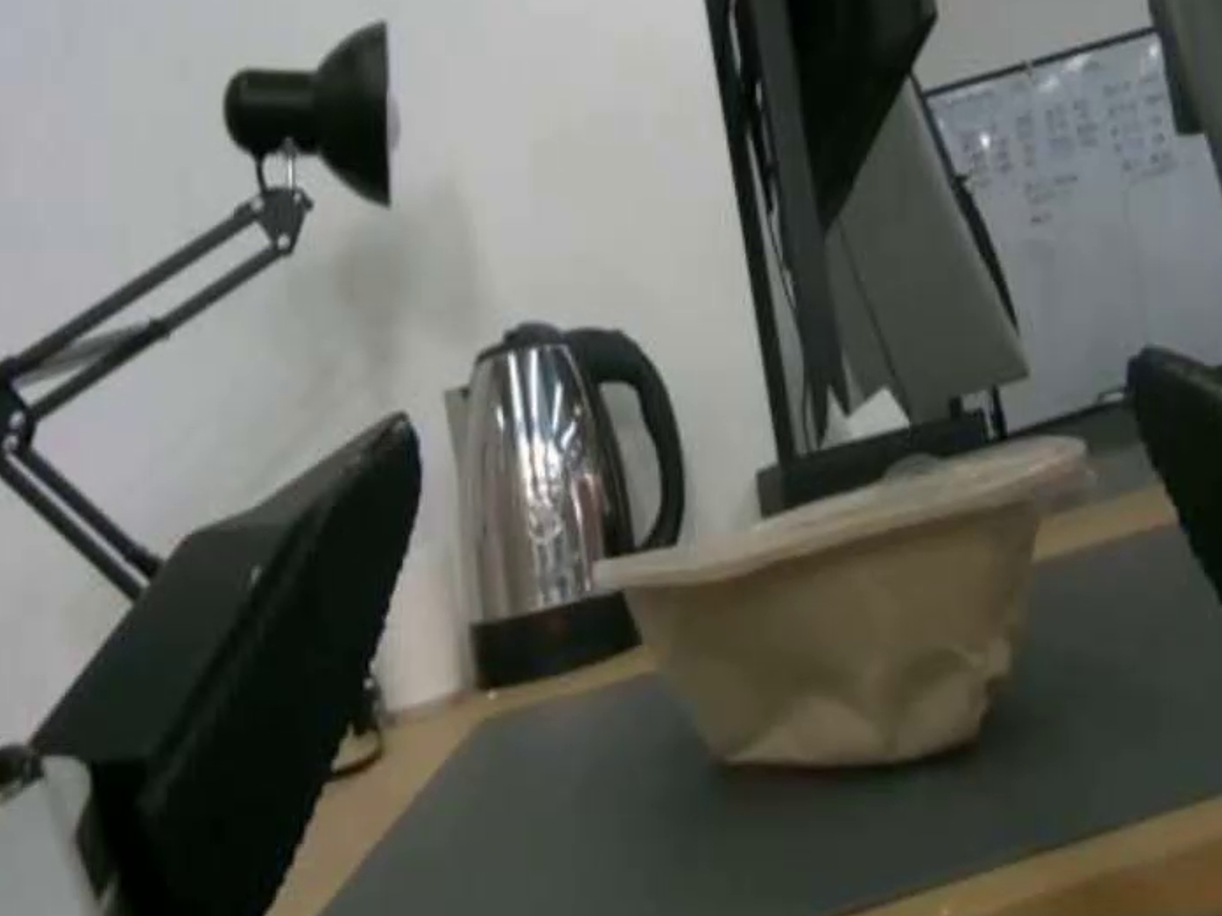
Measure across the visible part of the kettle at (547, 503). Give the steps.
Real size ~ 20.1 cm
Opposite edges: (463, 507), (684, 499)
Size in pixels = sqrt((684 - 463)**2 + (507 - 499)**2) = 221 px
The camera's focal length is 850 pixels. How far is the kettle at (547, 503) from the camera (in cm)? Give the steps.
Depth = focal length * real size / size in pixels = 850 * 20.1 / 221 = 77.3 cm
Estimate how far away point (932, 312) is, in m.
1.95
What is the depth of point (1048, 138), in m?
2.76
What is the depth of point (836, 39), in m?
1.03
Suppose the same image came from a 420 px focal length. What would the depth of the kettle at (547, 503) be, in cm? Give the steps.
Depth = focal length * real size / size in pixels = 420 * 20.1 / 221 = 38.2 cm
